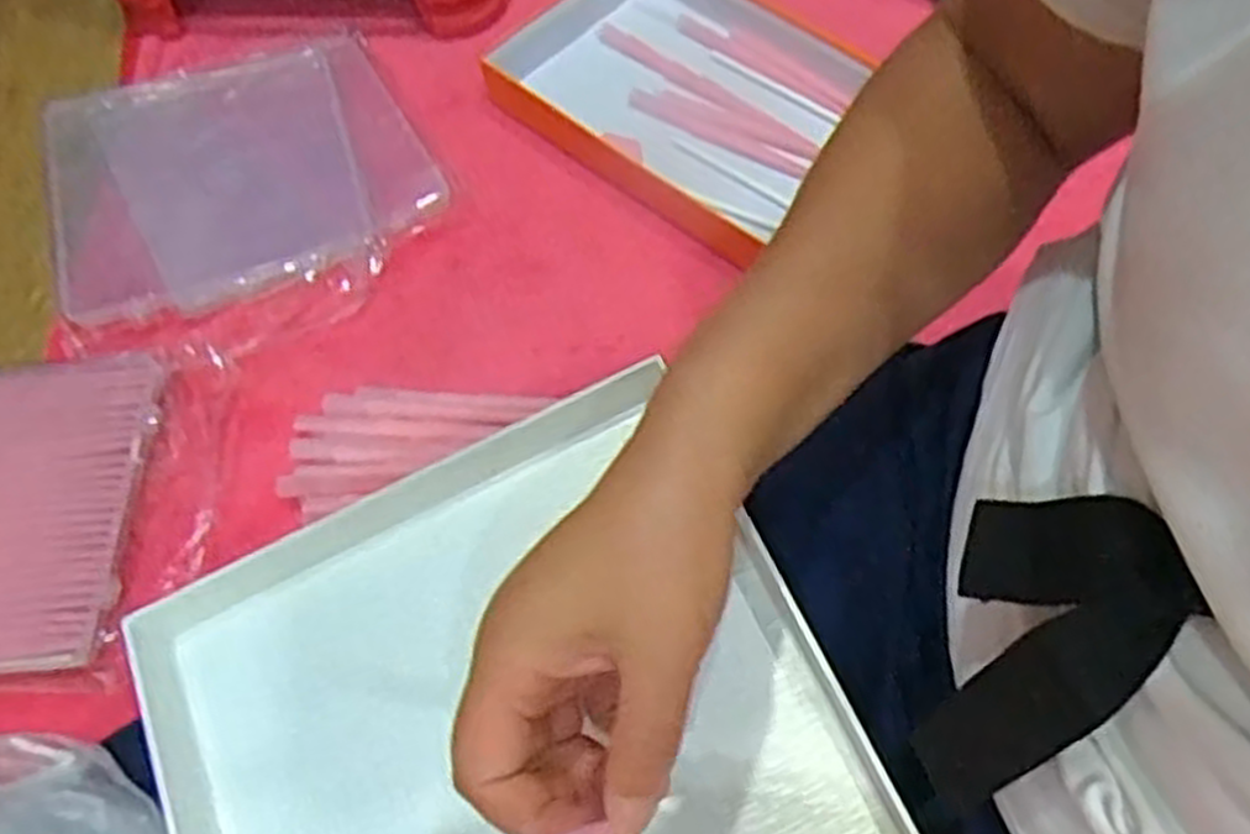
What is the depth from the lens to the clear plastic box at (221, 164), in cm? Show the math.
Opposite edges: (53, 266), (438, 166)
True span across the line of sight ≈ 29.0 cm
Span in the image = √((438 - 53)² + (266 - 166)²) = 398 px
Focal length ≈ 980 px
Depth = focal length · true span / span in the image = 980 · 29.0 / 398 = 71.4 cm
